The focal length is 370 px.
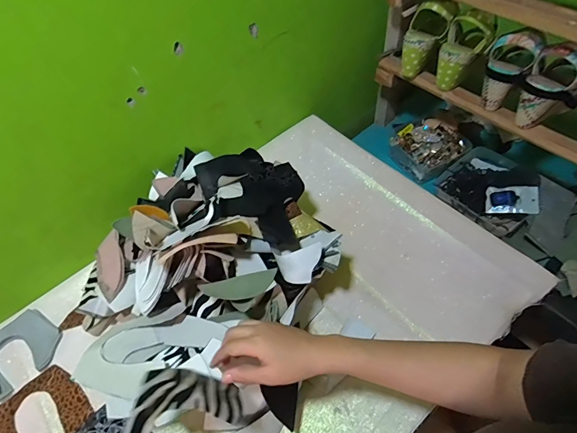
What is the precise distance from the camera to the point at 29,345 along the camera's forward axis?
2.085 ft

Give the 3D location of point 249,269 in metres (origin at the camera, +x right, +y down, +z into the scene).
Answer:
(-0.057, 0.077, 0.539)

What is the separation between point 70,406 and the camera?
586 millimetres

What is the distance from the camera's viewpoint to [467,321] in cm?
61.1

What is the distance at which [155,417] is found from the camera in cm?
37.7

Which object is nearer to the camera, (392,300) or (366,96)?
(392,300)

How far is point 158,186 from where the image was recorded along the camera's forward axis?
2.234ft

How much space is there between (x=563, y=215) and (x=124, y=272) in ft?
2.94

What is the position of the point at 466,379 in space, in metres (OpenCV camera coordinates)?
(0.182, 0.167, 0.376)

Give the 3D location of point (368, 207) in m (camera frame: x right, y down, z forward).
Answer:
(0.160, -0.018, 0.734)

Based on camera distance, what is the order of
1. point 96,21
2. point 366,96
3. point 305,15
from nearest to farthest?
point 96,21 → point 305,15 → point 366,96

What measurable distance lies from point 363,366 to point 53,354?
54.2 centimetres

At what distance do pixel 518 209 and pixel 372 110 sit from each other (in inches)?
18.17

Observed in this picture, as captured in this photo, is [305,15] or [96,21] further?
[305,15]

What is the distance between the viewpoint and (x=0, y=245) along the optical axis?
604mm

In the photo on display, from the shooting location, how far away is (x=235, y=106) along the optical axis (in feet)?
2.40

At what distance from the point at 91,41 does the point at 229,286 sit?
38.0 centimetres

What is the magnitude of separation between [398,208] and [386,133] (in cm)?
36.5

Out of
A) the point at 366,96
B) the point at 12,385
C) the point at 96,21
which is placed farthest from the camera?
the point at 366,96

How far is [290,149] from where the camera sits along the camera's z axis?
0.83 meters

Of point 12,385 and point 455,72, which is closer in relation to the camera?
point 12,385

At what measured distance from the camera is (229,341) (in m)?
0.43

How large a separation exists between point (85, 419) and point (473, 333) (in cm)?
63.0
